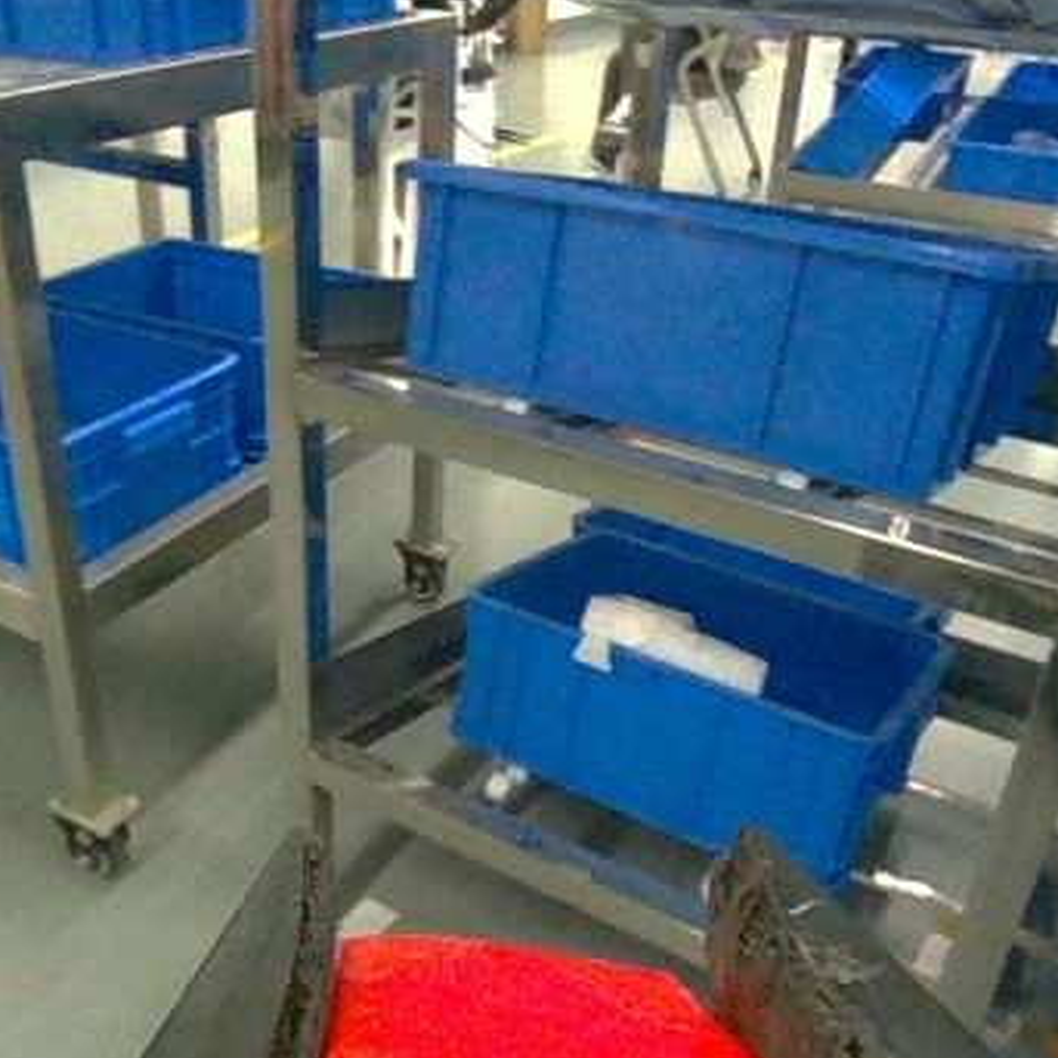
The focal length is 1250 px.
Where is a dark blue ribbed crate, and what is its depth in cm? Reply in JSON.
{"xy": [691, 317], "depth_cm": 92.2}
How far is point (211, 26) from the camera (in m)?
1.317
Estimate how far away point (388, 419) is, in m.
1.041
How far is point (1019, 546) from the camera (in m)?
0.835
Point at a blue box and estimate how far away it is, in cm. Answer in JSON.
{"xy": [663, 747], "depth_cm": 117.3}
